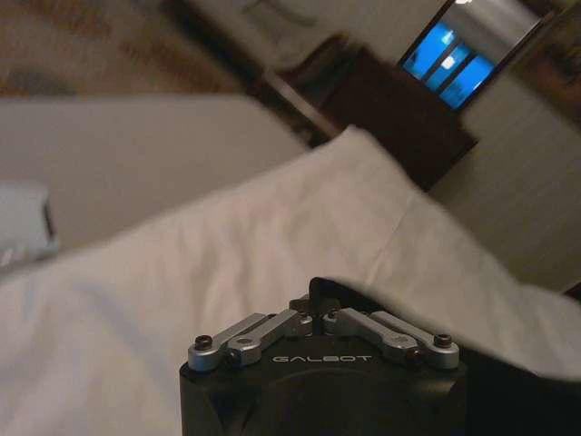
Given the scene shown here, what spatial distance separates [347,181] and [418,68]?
248.3 centimetres

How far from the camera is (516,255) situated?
125.99 inches

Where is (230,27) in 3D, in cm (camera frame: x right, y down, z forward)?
(-49.0, -156.6, 285.1)

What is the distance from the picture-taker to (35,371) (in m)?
0.286

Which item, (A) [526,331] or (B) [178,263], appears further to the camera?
(A) [526,331]

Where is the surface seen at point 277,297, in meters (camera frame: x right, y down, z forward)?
(-0.020, 0.105, 0.505)

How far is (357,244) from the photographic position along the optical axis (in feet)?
2.501

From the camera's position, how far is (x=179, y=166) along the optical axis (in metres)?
0.911

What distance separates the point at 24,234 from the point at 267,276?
0.364 meters

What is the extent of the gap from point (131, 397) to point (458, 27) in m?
3.376

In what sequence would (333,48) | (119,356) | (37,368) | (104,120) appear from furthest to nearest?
1. (333,48)
2. (104,120)
3. (119,356)
4. (37,368)

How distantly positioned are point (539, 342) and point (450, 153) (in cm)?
197.4

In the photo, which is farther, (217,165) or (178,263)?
(217,165)

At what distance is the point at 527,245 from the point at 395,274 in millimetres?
3022

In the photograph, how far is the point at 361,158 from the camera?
4.306 ft

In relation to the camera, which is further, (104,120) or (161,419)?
(104,120)

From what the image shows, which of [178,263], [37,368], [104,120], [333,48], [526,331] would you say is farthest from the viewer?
[333,48]

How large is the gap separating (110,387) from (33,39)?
207.7cm

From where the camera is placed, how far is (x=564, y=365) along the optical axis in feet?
3.390

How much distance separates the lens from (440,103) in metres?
3.023

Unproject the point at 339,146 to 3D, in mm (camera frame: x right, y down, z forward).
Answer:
(174, -277, 1300)

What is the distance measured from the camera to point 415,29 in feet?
9.695

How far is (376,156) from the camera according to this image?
56.38 inches
